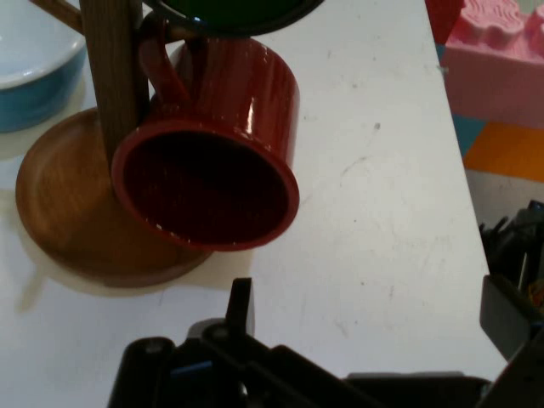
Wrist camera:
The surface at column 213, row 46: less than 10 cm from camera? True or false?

false

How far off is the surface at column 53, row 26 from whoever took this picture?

41.3 cm

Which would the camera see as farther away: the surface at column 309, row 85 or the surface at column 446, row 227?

the surface at column 309, row 85

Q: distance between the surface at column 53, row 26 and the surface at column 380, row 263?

31.4 cm

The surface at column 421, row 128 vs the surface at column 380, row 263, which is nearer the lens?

the surface at column 380, row 263

